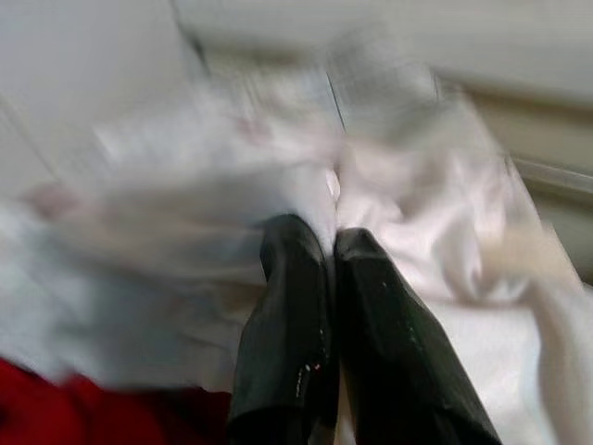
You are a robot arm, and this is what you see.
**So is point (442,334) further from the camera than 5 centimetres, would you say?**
Yes.

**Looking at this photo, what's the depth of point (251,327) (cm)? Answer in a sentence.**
By my estimate, point (251,327) is 6.3 centimetres from the camera.

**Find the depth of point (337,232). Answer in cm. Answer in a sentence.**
The camera is separated from point (337,232) by 9.3 centimetres.

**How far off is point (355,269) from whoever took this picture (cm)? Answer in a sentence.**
By my estimate, point (355,269) is 7.5 centimetres from the camera.

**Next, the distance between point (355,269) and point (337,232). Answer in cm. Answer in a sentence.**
A straight line from point (355,269) to point (337,232) would be 2.0 centimetres long.

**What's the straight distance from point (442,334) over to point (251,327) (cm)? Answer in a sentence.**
Between point (442,334) and point (251,327), the distance is 3.3 centimetres.

